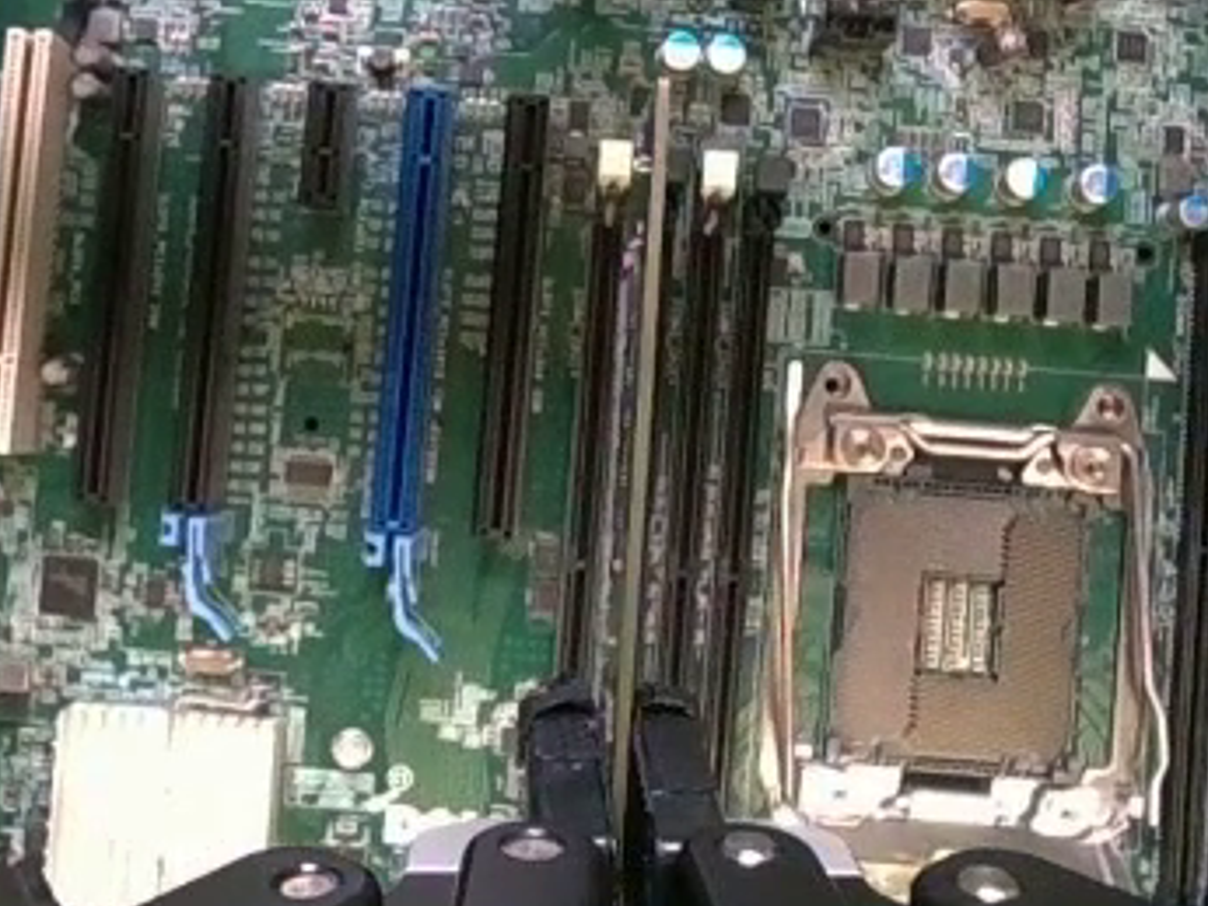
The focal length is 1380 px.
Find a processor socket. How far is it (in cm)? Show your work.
Location: (950, 617)
Edge pixels: (959, 825), (987, 424)
Size in pixels = √((987 - 959)² + (825 - 424)²) = 402 px
Real size ≈ 8.1 cm
Depth = focal length · real size / size in pixels = 1380 · 8.1 / 402 = 27.8 cm
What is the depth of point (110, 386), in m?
0.276
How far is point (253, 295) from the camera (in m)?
0.288
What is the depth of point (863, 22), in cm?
27.9
